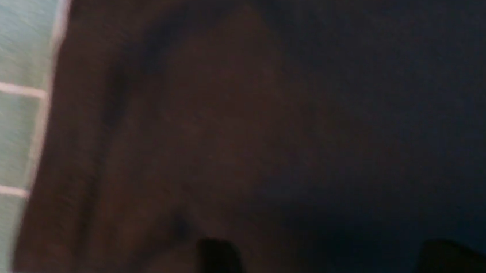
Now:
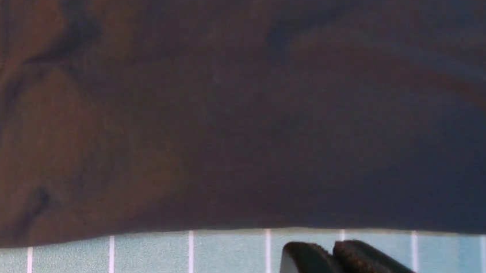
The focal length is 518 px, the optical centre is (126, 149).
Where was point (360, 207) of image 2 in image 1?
out of view
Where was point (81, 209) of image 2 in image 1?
[224, 228]
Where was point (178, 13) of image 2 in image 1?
out of view
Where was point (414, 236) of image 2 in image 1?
out of view
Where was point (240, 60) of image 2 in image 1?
out of view
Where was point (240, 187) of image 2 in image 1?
out of view
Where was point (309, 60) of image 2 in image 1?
out of view
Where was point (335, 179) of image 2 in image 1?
out of view
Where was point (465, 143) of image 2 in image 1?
out of view
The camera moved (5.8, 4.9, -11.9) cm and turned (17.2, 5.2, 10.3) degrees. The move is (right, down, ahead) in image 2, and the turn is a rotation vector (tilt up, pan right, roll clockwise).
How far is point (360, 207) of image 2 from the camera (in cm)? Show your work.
Same point in image 1: out of view, so can't triangulate
Estimated depth ≈ 32.0 cm
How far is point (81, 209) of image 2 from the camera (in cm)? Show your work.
Same point in image 1: (224, 228)
Lens distortion: small
Without the rotation = (224, 228) rotated by (-17.2, -5.2, -10.3) degrees = (211, 380)
Disparity in y = 380 - 209 = 171 px
Pixels from centre = 380 - 149 = 231 px
Depth = (focal length × move down - pixels from centre × move ahead) / disparity = (518 × 4.9 - 231 × (-11.9)) / 171 = (2538.2 - (-2748.9)) / 171 = 5287.1 / 171 = 30.9 cm
